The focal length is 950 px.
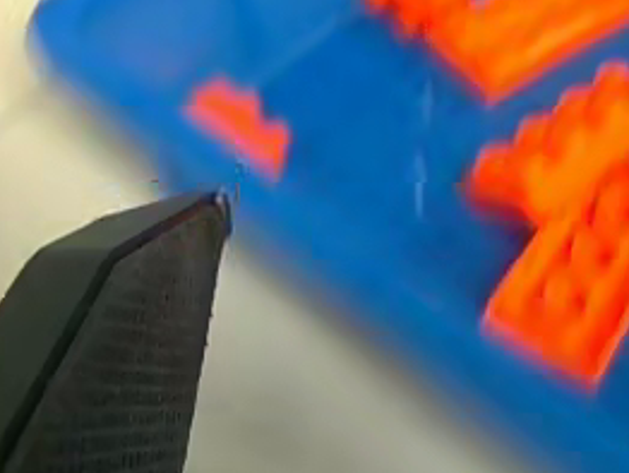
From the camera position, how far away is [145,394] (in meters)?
0.083

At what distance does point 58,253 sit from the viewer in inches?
3.23

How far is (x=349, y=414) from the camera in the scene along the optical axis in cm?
21.7

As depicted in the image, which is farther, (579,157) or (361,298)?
(579,157)

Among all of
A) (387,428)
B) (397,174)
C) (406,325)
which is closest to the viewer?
(406,325)

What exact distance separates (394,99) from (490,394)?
13.0 centimetres

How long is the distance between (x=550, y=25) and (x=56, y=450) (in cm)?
23.0

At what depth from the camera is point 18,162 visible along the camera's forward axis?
278mm

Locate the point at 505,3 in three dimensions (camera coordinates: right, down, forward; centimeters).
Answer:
(5.7, -6.9, 27.4)

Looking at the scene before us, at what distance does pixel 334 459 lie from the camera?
0.211 m

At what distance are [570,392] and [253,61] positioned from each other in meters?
0.155

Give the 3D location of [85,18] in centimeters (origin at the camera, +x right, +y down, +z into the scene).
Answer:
(-5.3, -5.1, 22.8)

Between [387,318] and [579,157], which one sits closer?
[387,318]

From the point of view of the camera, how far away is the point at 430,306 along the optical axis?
0.168m

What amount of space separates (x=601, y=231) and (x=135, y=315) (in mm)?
163

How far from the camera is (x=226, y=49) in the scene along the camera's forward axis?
10.51 inches

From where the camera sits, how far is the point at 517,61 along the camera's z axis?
262 millimetres

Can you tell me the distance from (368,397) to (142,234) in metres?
0.141

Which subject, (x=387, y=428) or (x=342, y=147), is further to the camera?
(x=342, y=147)

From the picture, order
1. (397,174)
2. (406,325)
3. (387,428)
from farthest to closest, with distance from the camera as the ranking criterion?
1. (397,174)
2. (387,428)
3. (406,325)

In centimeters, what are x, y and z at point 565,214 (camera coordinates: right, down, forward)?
(6.0, -0.5, 22.3)

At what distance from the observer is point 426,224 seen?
24.3 cm

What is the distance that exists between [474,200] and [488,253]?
0.017 metres
